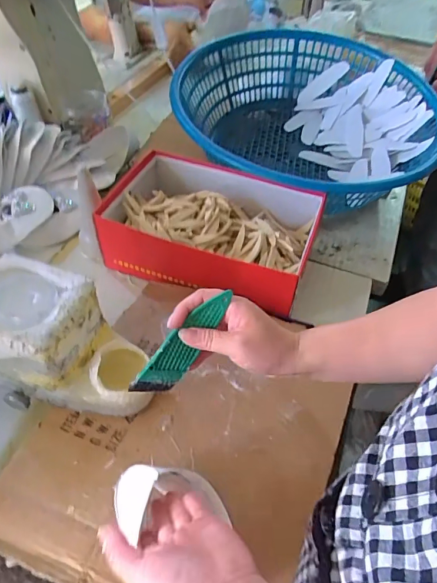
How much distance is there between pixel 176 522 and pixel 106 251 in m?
0.44

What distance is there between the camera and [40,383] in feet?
1.51

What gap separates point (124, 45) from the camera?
1315 millimetres

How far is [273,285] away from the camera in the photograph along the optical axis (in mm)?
585

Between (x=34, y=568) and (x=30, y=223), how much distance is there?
512 mm

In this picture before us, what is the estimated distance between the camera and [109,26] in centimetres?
125.5

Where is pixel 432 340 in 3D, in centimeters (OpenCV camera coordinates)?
(20.1, 4.6, 37.0)

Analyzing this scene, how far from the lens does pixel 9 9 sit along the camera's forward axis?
0.87 metres

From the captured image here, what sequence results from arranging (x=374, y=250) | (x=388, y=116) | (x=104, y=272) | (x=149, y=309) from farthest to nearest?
(x=388, y=116), (x=374, y=250), (x=104, y=272), (x=149, y=309)

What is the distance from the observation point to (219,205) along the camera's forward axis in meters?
0.69

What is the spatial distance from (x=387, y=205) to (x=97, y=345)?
65.8 cm

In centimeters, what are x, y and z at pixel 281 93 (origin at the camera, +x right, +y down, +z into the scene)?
(15.9, -49.2, 104.1)

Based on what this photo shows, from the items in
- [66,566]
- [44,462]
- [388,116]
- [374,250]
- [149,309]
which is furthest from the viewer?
[388,116]

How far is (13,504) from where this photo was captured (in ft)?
1.43

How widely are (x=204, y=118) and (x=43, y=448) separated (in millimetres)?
750

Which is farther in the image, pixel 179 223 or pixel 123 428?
pixel 179 223

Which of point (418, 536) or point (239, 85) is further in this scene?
point (239, 85)

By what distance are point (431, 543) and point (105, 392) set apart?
0.36 meters

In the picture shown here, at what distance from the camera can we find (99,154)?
3.012 feet

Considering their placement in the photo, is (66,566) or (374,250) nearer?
(66,566)

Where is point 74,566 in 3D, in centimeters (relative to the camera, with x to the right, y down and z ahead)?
(-14.2, 27.1, 39.8)

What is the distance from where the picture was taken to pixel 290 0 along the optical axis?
1.74 m

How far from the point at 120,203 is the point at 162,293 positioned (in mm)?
159
